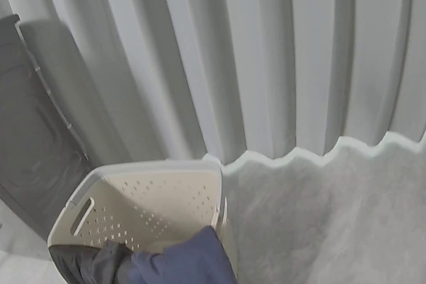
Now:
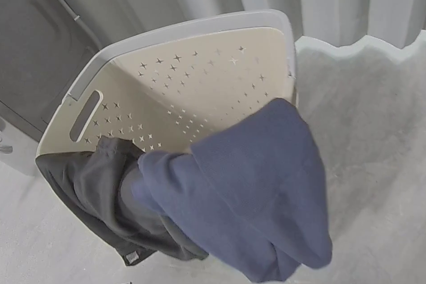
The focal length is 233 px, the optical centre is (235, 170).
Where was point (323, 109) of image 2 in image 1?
[259, 211]
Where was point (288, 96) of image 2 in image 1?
[215, 224]
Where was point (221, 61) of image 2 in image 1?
[180, 186]
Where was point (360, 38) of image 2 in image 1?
[291, 150]
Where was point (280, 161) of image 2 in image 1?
[206, 259]
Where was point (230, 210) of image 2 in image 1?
[183, 283]
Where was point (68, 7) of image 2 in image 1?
[63, 116]
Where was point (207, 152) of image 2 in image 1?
[172, 254]
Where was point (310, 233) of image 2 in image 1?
out of view
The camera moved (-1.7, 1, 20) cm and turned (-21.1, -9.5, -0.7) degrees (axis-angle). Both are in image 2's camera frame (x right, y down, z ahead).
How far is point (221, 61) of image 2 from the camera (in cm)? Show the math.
In image 1: (180, 186)
Lens distortion: too large to triangulate
Estimated depth ≈ 36.8 cm
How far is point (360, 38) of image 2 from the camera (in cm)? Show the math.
In image 1: (291, 150)
Lens distortion: too large to triangulate
Estimated depth ≈ 65.0 cm
